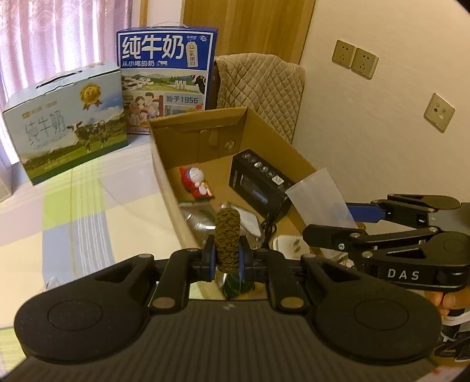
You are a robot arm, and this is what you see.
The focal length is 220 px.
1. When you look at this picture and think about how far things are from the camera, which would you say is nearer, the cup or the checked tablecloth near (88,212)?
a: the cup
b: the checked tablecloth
a
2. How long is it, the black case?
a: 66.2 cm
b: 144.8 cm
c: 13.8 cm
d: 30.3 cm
c
